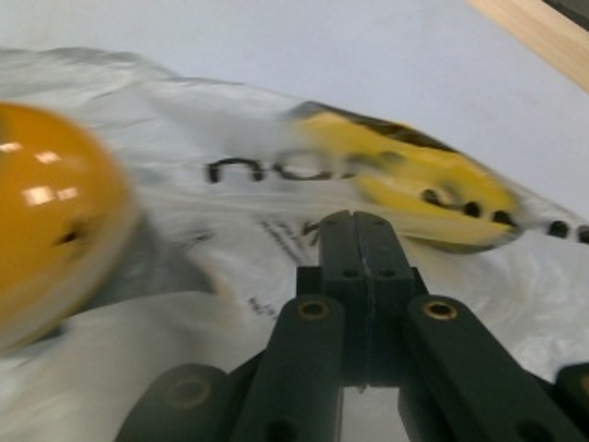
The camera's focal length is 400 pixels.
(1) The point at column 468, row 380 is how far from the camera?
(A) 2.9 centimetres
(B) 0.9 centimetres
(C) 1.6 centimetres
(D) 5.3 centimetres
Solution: (D) 5.3 centimetres
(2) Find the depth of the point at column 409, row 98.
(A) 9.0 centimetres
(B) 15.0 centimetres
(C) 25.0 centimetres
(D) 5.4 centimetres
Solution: (C) 25.0 centimetres
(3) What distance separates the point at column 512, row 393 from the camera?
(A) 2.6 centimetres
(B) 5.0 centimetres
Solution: (B) 5.0 centimetres
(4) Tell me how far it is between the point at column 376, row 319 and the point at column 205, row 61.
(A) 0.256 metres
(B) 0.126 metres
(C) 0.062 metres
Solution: (A) 0.256 metres
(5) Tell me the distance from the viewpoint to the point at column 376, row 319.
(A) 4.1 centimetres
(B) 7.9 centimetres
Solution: (B) 7.9 centimetres
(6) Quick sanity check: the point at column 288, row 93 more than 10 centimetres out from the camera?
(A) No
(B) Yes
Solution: (B) Yes
